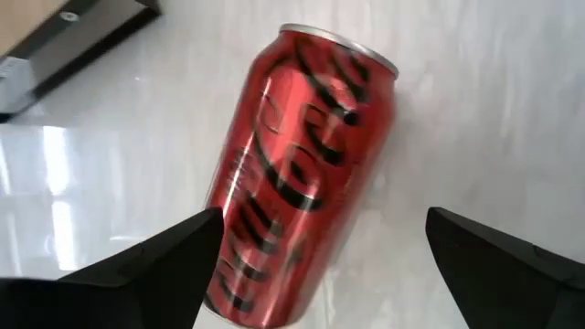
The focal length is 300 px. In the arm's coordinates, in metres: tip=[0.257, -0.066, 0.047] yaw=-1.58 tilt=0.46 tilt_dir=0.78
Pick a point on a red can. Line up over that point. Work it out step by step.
Red can: at (297, 178)
Going straight down, the gripper lands at: (323, 218)
Error right in the image ≈ -0.008 m
Error up in the image ≈ 0.015 m
Image right, in the arm's axes = (cos(yaw), sin(yaw)) = (cos(-1.58), sin(-1.58)) = (-0.009, -1.000)
Image up, in the arm's axes = (-sin(yaw), cos(yaw)) = (1.000, -0.009)
Move = error right × image right + error up × image up = -0.008 × (-0.009, -1.000) + 0.015 × (1.000, -0.009) = (0.015, 0.008) m
Target = tip + move = (0.257, -0.066) + (0.015, 0.008) = (0.272, -0.058) m
Length of the move = √(0.015² + 0.008²) = 0.017 m
Already lined up (within 0.02 m)? 0.017 < 0.02, so yes
